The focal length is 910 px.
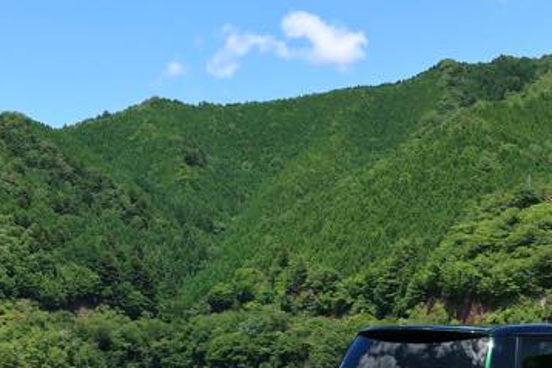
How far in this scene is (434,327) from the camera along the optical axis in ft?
26.0

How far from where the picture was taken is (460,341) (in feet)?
25.3

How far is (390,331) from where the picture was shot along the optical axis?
322 inches

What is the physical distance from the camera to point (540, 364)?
312 inches
